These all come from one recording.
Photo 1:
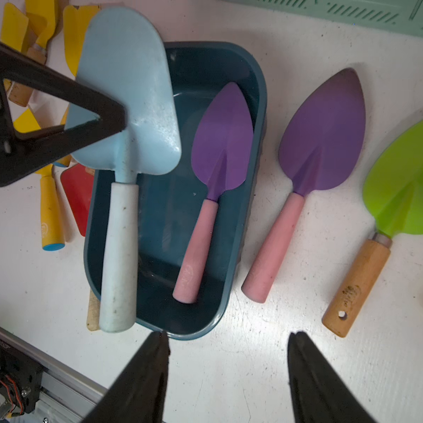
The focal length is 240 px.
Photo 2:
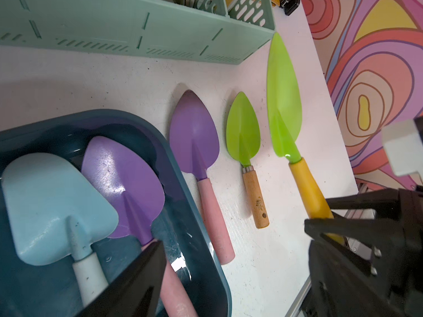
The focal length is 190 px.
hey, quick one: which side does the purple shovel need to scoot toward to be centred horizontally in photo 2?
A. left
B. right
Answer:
B. right
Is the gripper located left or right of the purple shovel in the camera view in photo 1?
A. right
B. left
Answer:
B. left
